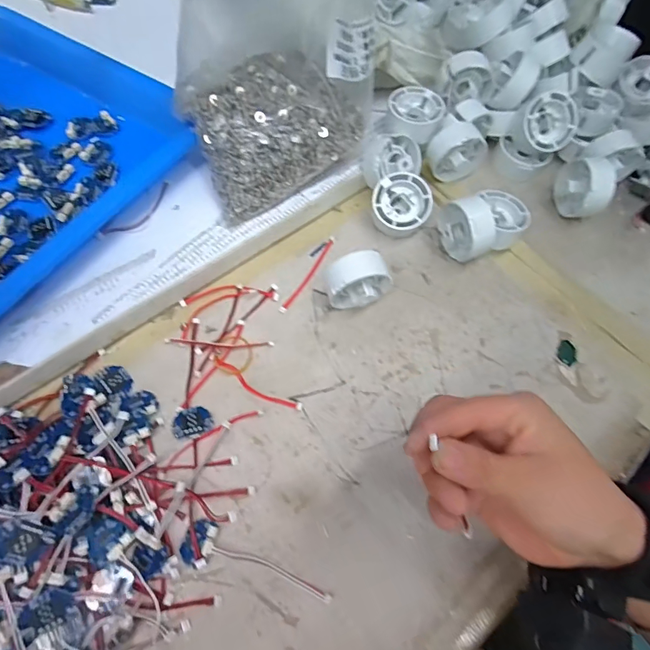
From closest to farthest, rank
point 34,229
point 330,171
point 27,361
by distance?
point 27,361, point 34,229, point 330,171

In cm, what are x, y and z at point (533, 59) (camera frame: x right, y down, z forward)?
(20.7, -26.3, 40.6)

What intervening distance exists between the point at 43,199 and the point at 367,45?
296 millimetres

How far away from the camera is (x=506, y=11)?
0.438 meters

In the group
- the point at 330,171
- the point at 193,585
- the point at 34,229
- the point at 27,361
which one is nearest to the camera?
the point at 193,585

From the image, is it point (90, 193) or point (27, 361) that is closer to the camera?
point (27, 361)

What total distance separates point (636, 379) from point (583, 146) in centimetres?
24.6

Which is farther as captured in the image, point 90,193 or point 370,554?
point 90,193

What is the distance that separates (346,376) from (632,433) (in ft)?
0.753

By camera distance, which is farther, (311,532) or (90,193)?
(90,193)

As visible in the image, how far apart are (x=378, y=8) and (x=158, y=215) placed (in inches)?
11.59

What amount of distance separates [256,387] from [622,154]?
438 mm

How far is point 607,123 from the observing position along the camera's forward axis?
43.2cm

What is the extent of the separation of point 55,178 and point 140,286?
0.141 meters

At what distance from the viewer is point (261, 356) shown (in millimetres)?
338

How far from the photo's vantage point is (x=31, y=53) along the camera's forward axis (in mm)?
437

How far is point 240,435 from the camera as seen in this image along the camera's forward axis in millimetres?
308

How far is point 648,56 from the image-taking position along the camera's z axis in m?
0.440

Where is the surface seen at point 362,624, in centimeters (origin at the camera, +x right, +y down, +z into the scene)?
(2.4, 19.0, 25.9)

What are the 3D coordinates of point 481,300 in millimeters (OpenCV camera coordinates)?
(143, -23, 374)

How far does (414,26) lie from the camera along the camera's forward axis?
15.93 inches

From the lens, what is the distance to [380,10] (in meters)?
0.402

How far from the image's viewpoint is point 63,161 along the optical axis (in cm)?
37.5
